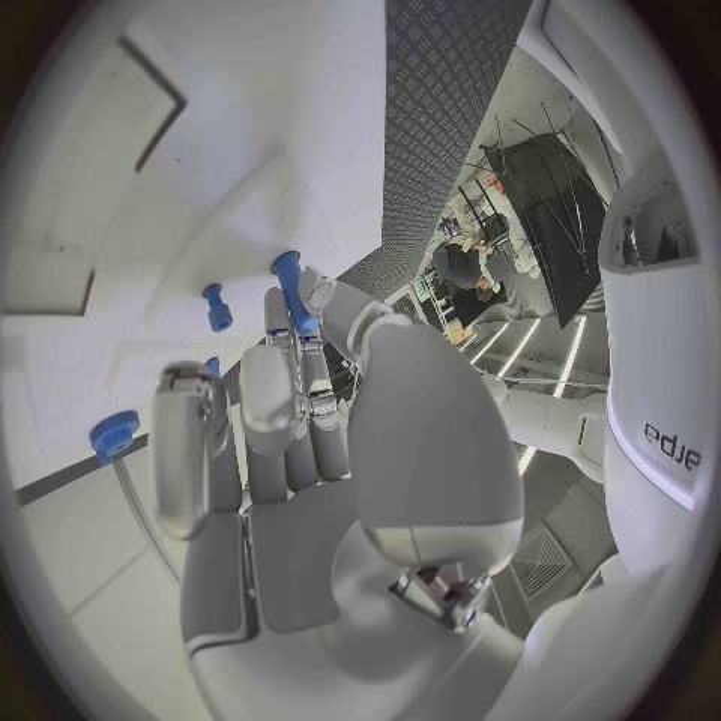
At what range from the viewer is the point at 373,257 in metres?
0.240

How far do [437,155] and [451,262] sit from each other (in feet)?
5.802

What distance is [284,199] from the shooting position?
87 millimetres

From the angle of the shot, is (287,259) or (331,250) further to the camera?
(331,250)

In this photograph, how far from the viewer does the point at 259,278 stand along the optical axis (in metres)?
0.127

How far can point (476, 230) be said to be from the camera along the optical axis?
1515mm

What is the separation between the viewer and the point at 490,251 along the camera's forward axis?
5.363 feet

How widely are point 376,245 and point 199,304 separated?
7.07 inches

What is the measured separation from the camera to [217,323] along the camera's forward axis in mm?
96

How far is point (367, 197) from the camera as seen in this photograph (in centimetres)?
12.9

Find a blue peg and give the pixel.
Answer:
(293, 290)

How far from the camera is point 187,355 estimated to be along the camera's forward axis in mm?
137

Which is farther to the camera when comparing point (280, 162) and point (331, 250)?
point (331, 250)

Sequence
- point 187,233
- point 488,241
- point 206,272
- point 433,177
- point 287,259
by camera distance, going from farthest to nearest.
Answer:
point 488,241 → point 433,177 → point 287,259 → point 206,272 → point 187,233

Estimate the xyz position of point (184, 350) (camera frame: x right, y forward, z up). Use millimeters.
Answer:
(-134, 129, 6)

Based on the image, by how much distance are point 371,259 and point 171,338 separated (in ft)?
0.716

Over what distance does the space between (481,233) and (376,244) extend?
1.889 metres

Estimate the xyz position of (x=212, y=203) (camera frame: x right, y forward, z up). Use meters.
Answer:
(-0.057, 0.061, 0.050)
